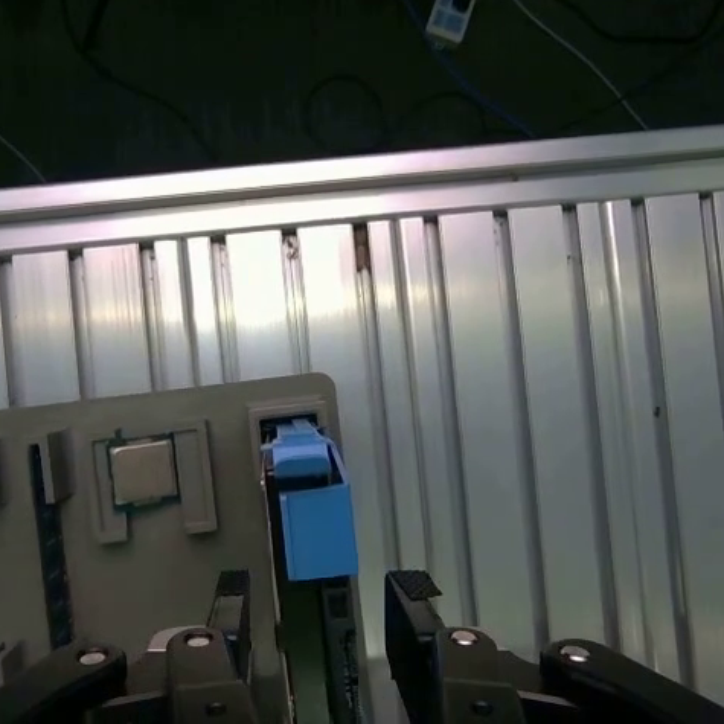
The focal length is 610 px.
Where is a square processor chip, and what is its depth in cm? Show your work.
Pixel: (145, 473)
Edges: (139, 439), (146, 504)
Apparent span = sqrt((146 - 139)^2 + (504 - 439)^2) = 65 px
Physical span: about 3.4 cm
Depth = focal length * physical span / apparent span = 610 * 3.4 / 65 = 31.9 cm
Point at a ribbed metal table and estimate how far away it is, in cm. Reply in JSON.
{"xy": [529, 375], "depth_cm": 34.0}
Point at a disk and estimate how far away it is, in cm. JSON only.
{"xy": [314, 518], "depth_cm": 17.7}
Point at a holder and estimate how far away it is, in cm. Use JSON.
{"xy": [180, 412], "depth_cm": 32.6}
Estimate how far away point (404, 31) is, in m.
1.182
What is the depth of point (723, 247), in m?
0.343
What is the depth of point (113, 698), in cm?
10.0
